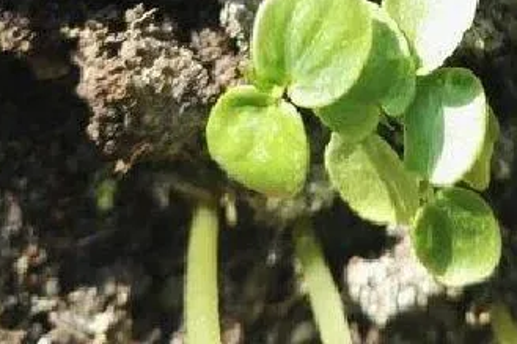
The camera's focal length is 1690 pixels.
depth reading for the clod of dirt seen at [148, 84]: 8.6 inches.
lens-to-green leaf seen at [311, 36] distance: 8.0 inches.
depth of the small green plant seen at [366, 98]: 8.2 inches.
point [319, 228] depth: 9.3 inches.
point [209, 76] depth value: 8.7 inches.
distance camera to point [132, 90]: 8.5 inches.
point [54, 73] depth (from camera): 8.8 inches.
